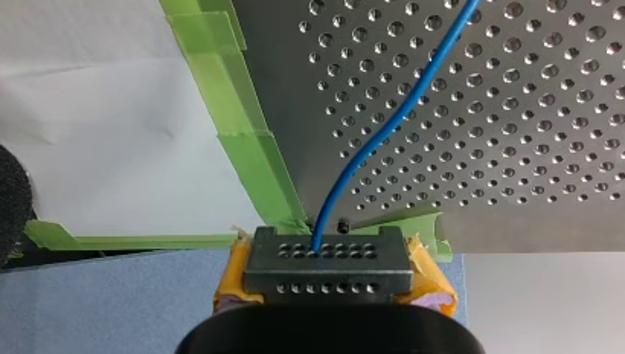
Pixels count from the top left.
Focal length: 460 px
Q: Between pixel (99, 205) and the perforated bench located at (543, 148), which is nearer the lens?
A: perforated bench located at (543, 148)
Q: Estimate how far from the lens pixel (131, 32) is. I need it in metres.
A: 0.30
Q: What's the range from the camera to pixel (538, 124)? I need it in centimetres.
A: 29
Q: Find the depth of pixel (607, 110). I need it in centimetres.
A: 27
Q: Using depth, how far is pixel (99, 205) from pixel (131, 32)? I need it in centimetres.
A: 22
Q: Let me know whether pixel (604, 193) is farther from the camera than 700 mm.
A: no
